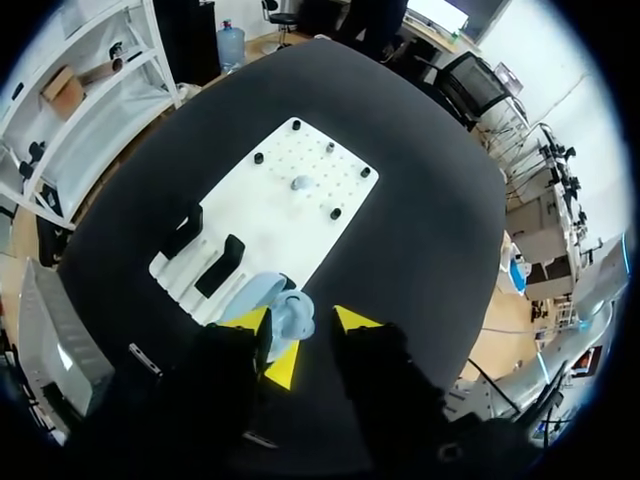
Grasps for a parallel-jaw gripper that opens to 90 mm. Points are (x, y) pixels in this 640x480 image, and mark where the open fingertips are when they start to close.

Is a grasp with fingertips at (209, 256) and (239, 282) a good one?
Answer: Yes

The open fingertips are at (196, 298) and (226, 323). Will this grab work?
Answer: No

